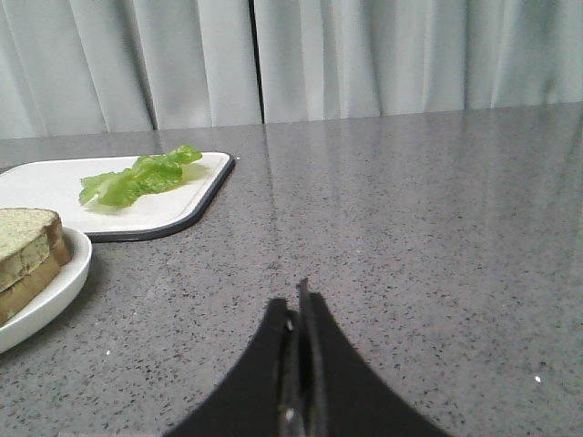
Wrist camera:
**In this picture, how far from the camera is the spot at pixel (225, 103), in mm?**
765 millimeters.

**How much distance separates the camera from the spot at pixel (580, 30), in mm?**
667 millimeters.

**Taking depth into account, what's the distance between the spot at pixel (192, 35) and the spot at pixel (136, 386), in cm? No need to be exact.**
63 centimeters.

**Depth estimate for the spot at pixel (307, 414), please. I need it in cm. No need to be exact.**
9 centimeters.

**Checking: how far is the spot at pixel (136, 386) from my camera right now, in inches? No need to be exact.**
9 inches.

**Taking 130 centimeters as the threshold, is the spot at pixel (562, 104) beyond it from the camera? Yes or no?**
No.

